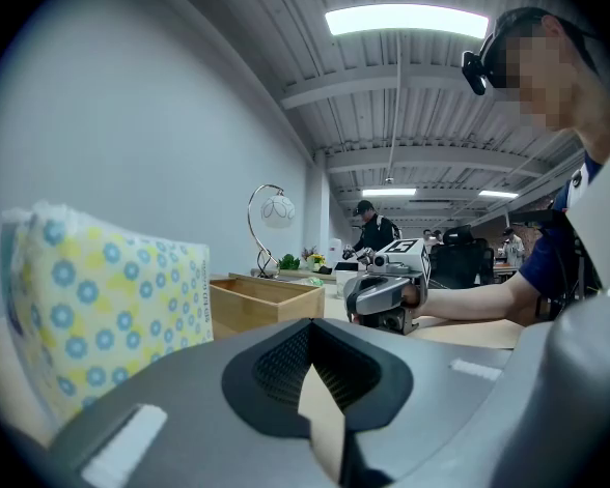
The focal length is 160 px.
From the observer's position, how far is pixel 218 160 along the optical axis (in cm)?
99.0

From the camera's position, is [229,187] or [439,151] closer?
[229,187]

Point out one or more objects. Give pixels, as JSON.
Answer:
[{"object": "wooden box", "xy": [265, 299]}, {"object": "tissue pack", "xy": [109, 304]}]

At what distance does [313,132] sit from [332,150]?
24.45 inches

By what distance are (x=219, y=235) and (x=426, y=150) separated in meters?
3.493

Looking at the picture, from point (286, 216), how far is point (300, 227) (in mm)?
1884

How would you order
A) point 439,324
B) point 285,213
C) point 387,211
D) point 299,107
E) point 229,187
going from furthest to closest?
1. point 387,211
2. point 299,107
3. point 229,187
4. point 285,213
5. point 439,324

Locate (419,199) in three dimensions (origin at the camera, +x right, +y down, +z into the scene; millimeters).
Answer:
(3247, -1275, 3762)

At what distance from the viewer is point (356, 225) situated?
4793 mm

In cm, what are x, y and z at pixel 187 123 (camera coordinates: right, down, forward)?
(-74.2, -75.9, 70.1)

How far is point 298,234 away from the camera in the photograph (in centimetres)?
231.2

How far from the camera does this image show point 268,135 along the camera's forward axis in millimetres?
1537

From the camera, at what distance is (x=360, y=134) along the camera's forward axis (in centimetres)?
233.3

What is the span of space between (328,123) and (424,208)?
12.921 feet

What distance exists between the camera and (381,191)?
3444 millimetres

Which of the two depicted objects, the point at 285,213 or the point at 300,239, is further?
the point at 300,239

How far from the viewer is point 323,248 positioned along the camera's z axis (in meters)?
2.606

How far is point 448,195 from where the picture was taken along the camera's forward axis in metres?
3.330
